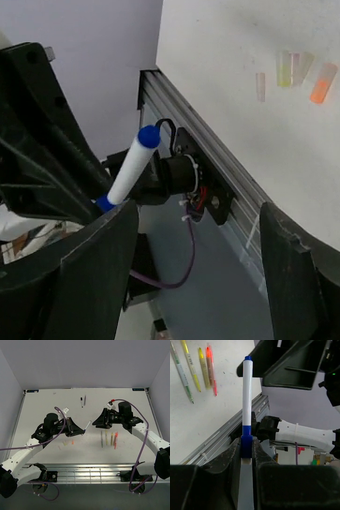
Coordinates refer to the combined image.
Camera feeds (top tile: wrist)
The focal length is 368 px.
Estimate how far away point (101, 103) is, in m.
0.817
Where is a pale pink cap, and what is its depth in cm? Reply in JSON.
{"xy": [260, 85], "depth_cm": 44.9}
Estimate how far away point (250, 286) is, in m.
0.525
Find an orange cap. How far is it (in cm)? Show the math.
Position in the image: (323, 83)
Edge pixels: (315, 103), (332, 63)
Size in pixels = √((332 - 315)² + (103 - 63)²) = 43 px
Real size ≈ 4.1 cm
Depth = focal length · real size / size in pixels = 368 · 4.1 / 43 = 35.1 cm
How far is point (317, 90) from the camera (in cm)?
36.7
